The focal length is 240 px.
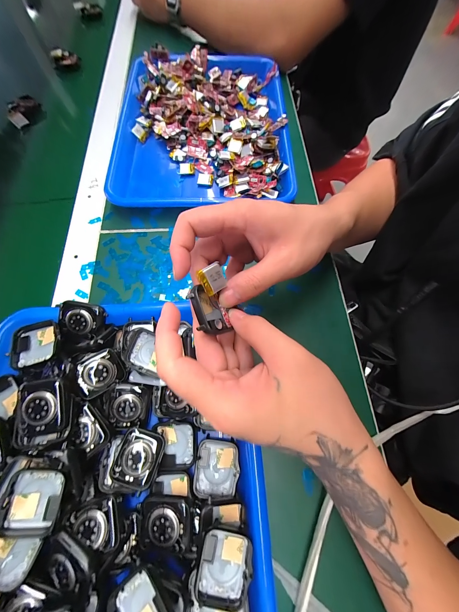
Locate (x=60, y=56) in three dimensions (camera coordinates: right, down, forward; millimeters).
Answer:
(-314, -462, 437)

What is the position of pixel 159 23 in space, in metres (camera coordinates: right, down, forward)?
(-0.147, -0.589, 0.494)

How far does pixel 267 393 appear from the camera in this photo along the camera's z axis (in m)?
0.133

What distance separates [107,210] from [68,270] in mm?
97

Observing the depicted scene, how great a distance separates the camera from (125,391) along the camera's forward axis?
213 mm

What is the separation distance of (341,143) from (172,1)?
50.6cm

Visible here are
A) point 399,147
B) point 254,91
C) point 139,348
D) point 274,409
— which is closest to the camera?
point 274,409

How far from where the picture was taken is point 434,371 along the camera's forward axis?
265mm

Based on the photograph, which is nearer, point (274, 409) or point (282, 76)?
point (274, 409)

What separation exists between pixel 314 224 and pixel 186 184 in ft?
0.748

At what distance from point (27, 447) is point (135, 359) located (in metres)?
0.100

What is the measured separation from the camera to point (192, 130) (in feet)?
1.143

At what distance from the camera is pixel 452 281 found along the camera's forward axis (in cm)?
23.4

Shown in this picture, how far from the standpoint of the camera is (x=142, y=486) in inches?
7.56

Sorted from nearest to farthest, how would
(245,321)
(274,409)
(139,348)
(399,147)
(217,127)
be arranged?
(274,409)
(245,321)
(139,348)
(399,147)
(217,127)

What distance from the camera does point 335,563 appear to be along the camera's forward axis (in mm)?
209

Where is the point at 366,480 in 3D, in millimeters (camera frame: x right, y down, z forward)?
(77, 98, 132)

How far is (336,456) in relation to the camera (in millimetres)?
132

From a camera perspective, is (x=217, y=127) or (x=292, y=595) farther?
(x=217, y=127)

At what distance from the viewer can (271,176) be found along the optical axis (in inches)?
12.49

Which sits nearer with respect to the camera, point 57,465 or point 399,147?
point 57,465

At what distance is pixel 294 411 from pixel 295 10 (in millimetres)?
589

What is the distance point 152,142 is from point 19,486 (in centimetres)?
43.4
